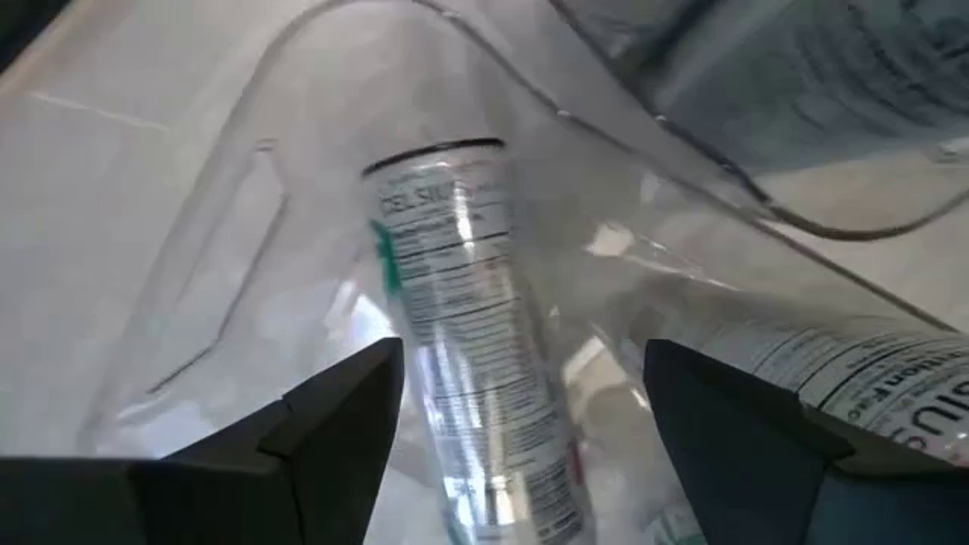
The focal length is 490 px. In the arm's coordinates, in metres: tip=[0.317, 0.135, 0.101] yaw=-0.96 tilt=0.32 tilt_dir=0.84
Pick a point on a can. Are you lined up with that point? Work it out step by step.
Can: at (482, 383)
Spot straight below the gripper: (531, 325)
Gap right in the picture ≈ -0.017 m
Gap up in the picture ≈ -0.019 m
Picture right, in the arm's axes = (cos(yaw), sin(yaw)) = (cos(-0.96), sin(-0.96)) = (0.574, -0.819)
Picture up, in the arm's axes = (-sin(yaw), cos(yaw)) = (0.819, 0.574)
Move = gap right * picture right + gap up * picture up = -0.017 * (0.574, -0.819) + (-0.019) * (0.819, 0.574) = (-0.025, 0.003) m
Target = tip + move = (0.317, 0.135) + (-0.025, 0.003) = (0.292, 0.138) m
Distance to move = sqrt((-0.025)^2 + 0.003^2) = 0.025 m
Lined up (within 0.02 m)? 0.025 >= 0.02, so no
